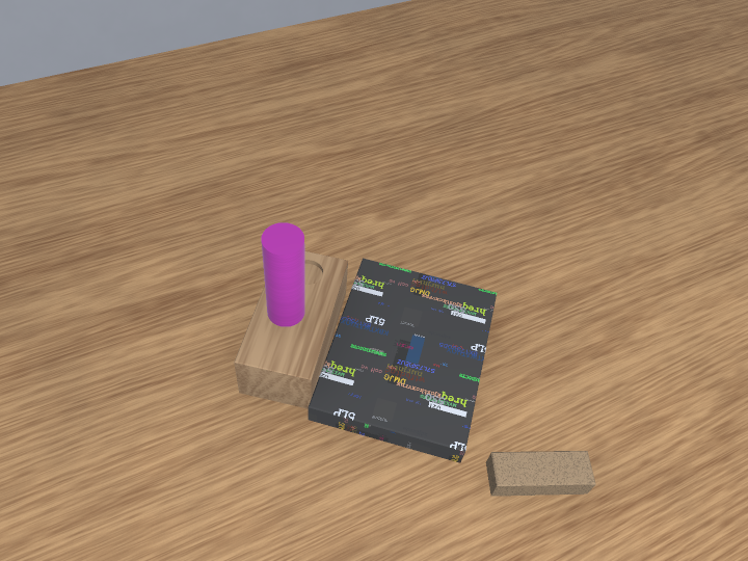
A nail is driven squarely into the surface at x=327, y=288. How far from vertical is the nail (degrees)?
0
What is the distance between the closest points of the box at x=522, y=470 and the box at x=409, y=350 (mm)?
14
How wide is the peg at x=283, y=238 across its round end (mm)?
23
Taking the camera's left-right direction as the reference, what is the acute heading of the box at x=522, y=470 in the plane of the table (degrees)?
3
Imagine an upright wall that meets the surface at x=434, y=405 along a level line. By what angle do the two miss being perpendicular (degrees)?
0
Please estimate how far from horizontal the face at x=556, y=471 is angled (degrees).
0
